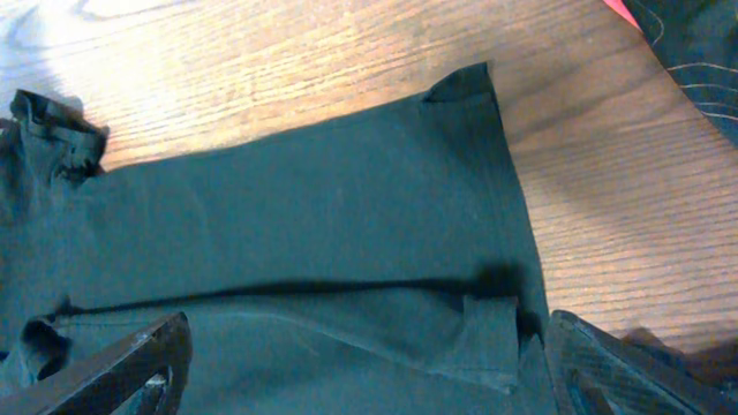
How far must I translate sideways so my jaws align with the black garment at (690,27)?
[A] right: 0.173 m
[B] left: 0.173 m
A

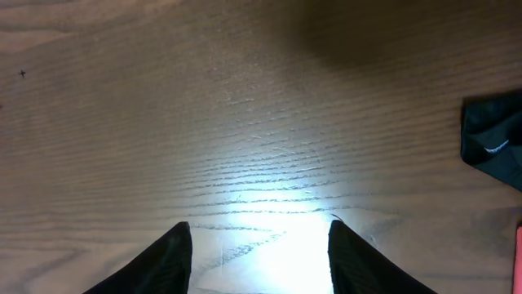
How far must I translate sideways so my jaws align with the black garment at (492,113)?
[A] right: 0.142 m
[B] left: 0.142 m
A

